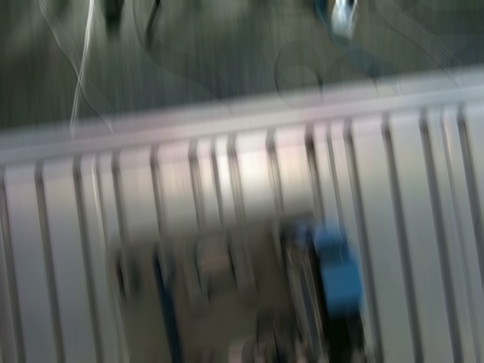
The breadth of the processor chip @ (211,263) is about 3.2 cm.
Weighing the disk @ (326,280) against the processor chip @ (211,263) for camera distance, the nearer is the disk.
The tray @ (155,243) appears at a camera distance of 32.5 cm.
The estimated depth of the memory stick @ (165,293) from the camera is 31.0 cm.
